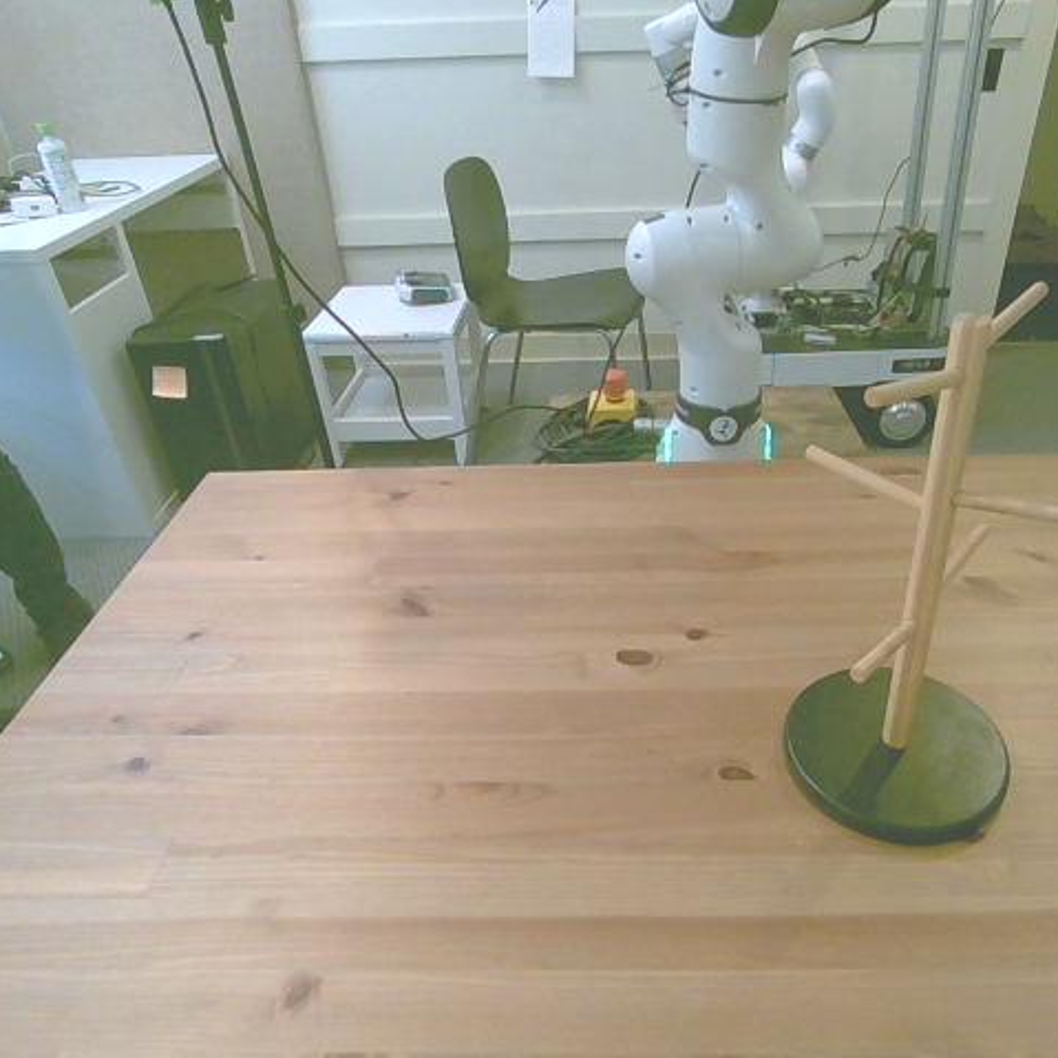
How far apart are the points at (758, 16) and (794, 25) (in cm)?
5.5
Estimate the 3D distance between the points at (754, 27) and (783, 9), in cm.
2.9
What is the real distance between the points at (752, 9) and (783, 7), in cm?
3.3
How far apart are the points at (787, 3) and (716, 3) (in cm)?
6.5
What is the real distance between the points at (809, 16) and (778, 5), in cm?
4.6
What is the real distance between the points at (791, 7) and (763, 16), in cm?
3.0
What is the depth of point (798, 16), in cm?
80.9
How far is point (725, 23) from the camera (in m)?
0.80
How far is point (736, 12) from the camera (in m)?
0.78
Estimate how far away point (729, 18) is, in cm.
79.3
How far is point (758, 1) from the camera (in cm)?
77.4
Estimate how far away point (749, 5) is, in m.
0.78
